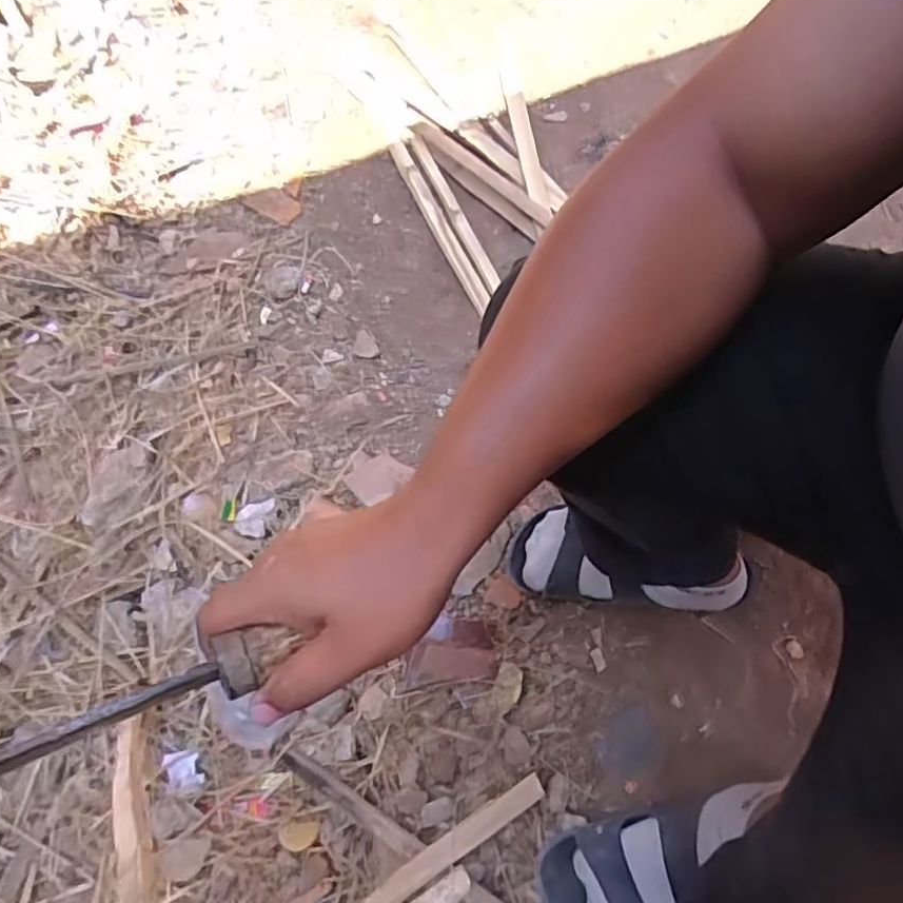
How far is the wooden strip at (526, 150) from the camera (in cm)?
100.8
